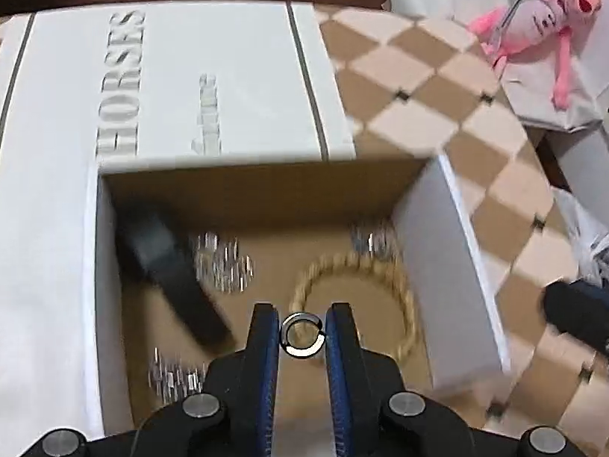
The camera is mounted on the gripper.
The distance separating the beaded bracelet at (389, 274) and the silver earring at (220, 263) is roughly 100 millimeters.
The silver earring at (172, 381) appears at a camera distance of 220 millimeters.
